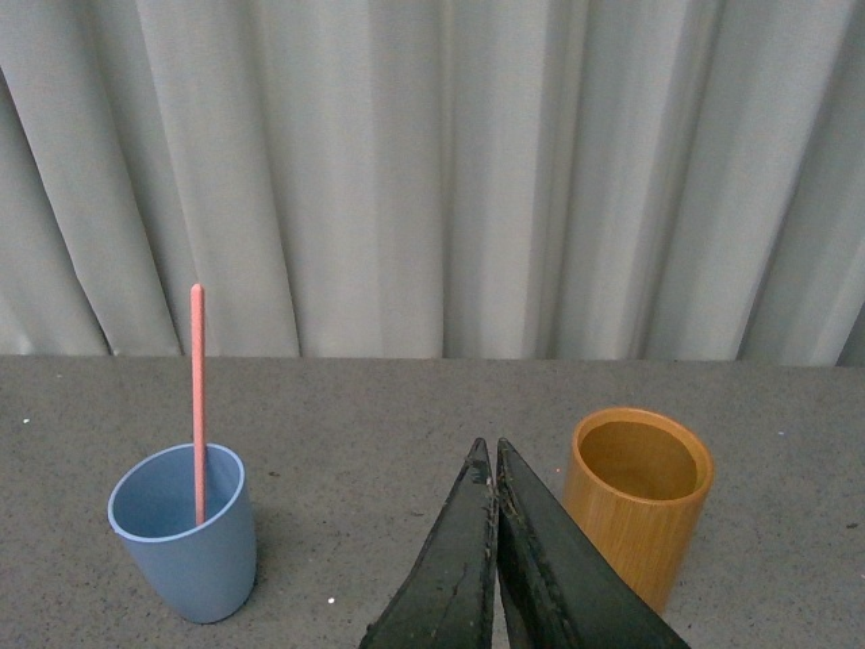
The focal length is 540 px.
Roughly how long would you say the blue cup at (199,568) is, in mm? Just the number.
115

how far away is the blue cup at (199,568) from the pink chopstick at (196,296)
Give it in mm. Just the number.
162

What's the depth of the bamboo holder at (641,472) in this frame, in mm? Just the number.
363

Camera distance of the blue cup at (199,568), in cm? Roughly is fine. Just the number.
32

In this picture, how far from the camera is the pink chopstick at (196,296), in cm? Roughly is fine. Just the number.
33

